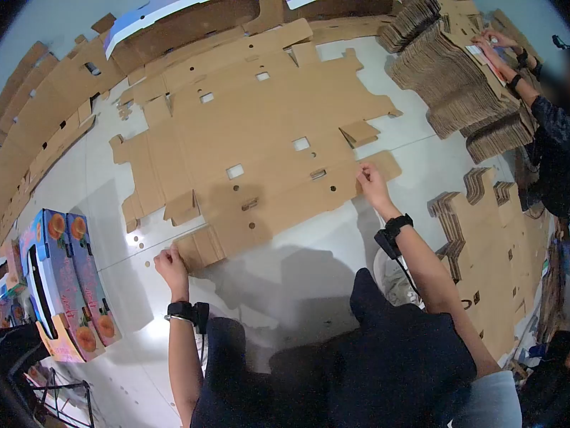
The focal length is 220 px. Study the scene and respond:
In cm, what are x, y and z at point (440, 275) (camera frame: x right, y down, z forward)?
(24.1, 9.7, 26.6)

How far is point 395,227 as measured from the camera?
15.03 inches

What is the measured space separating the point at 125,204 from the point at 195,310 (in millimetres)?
336

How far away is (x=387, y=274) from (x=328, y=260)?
141 mm

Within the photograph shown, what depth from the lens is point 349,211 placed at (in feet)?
1.654

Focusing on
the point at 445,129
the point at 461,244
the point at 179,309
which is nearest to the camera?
the point at 179,309

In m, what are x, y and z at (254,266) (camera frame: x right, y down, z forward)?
(-0.068, 0.117, 0.474)

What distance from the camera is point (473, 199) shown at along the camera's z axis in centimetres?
47.1

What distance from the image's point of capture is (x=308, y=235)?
0.484 metres

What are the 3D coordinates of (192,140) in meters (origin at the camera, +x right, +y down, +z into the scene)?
(-0.244, -0.192, 0.519)

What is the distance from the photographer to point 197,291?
471 millimetres

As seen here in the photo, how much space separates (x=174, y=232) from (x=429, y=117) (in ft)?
2.760

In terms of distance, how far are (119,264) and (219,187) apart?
36.2 centimetres

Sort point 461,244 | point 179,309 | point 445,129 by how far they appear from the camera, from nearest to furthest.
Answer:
point 179,309
point 461,244
point 445,129

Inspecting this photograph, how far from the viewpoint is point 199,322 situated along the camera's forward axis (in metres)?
0.378

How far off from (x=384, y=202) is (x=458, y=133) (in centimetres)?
53.1

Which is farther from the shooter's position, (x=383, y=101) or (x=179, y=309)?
(x=383, y=101)

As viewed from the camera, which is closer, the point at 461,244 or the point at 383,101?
the point at 461,244

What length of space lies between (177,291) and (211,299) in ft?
0.368

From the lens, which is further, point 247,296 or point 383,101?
point 383,101

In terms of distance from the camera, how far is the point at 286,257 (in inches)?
18.90

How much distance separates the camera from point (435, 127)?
54.8cm

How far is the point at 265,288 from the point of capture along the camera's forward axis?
18.64 inches
